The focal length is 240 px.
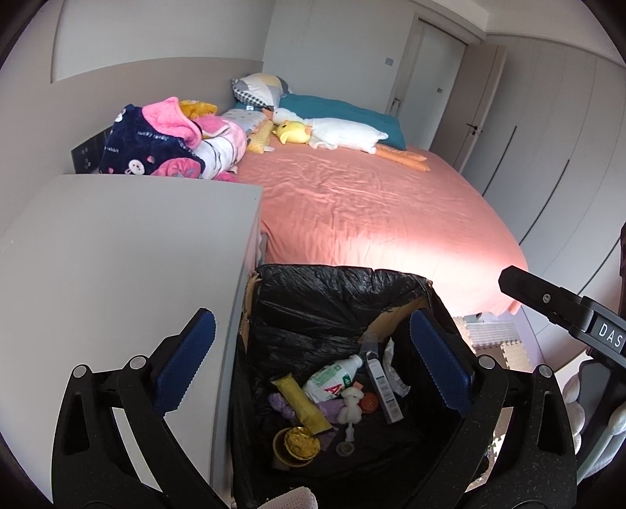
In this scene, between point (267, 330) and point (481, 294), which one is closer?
point (267, 330)

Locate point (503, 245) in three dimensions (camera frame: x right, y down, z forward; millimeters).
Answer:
(1032, -22, 1023)

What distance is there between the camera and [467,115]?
2032mm

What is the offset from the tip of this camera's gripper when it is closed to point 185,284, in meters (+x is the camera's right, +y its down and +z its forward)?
(-0.126, -0.001, 0.079)

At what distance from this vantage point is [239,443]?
0.586ft

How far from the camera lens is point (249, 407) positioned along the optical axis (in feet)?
0.767

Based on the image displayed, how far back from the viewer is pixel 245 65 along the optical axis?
1.499 m

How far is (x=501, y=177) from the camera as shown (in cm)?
175.1

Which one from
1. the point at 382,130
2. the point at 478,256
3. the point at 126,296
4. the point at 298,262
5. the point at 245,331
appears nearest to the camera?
the point at 126,296

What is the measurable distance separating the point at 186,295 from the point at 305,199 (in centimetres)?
74.6

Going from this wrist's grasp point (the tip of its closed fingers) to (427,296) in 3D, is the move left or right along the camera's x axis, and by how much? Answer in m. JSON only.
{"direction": "right", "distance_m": 0.202}

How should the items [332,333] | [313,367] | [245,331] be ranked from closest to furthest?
[245,331]
[313,367]
[332,333]

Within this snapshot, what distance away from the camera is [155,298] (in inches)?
7.42

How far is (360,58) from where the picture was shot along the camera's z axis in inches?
82.43

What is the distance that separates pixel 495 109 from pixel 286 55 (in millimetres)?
2362

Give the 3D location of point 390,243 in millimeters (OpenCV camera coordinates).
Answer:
(275, -20, 846)

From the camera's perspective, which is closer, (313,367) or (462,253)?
(313,367)

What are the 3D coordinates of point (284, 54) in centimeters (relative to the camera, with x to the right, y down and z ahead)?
(-33.6, -215.3, 201.0)

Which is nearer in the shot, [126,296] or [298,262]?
[126,296]

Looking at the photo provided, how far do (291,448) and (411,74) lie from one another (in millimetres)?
4460

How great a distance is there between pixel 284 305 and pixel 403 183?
1.091 metres

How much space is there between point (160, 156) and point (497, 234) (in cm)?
152.5

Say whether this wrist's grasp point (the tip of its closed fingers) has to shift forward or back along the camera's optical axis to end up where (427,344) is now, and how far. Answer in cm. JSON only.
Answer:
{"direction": "back", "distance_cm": 4.0}

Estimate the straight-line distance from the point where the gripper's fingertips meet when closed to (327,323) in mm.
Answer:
349

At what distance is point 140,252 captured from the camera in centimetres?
22.0

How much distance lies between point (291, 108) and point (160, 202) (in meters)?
1.577

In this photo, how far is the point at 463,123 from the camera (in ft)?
6.956
